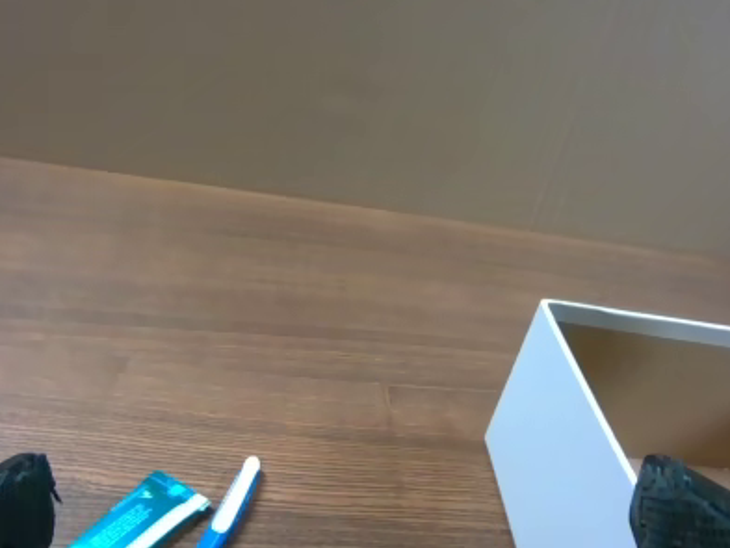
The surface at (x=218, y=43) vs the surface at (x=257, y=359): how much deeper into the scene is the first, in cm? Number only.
14.4
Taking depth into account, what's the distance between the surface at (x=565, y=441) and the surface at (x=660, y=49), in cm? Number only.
44.3
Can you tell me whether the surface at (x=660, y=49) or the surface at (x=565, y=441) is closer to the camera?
surface at (x=565, y=441)
